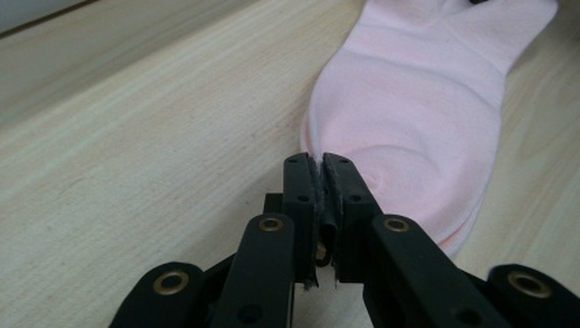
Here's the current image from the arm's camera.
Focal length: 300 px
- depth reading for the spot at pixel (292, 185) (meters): 0.081
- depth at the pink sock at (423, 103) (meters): 0.144
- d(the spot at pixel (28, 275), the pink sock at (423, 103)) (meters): 0.169
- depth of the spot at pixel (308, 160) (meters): 0.096
